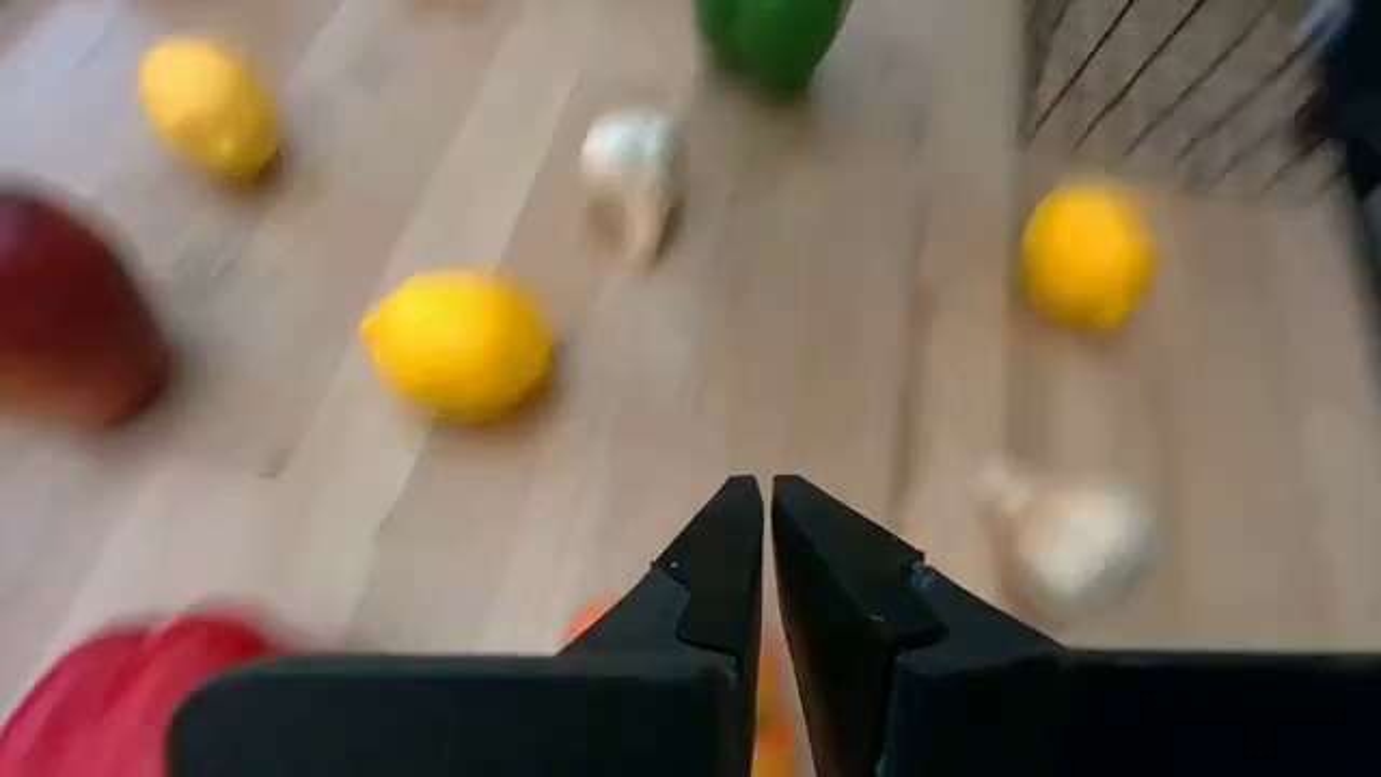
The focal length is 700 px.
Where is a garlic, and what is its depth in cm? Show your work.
Position in the image: (631, 141)
Endpoints: (630, 111), (630, 260)
Size in the image = 260 - 111 = 149 px
True size: about 6.6 cm
Depth = focal length * true size / size in the image = 700 * 6.6 / 149 = 31.0 cm
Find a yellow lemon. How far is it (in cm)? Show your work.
Position in the image: (458, 342)
Endpoints: (403, 282), (520, 400)
Size in the image = sqrt((520 - 403)^2 + (400 - 282)^2) = 166 px
True size: about 6.1 cm
Depth = focal length * true size / size in the image = 700 * 6.1 / 166 = 25.7 cm
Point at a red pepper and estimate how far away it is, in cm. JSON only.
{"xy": [83, 730], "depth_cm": 17.1}
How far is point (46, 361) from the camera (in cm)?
22.5
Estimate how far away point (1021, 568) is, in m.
0.265
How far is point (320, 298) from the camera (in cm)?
30.5
